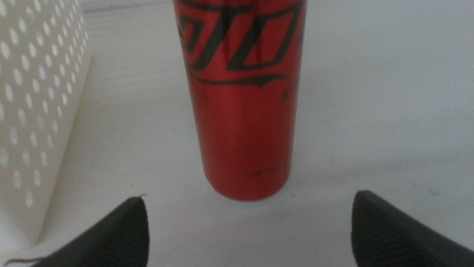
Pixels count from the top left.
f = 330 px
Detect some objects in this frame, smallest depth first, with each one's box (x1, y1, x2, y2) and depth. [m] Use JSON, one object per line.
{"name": "red can", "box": [174, 0, 307, 200], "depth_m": 0.134}
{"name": "white perforated plastic basket", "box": [0, 0, 91, 252], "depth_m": 0.226}

